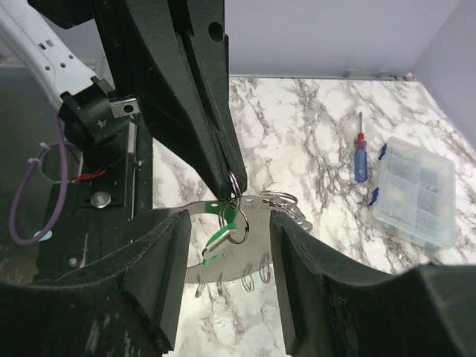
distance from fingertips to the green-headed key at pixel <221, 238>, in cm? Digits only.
1.7
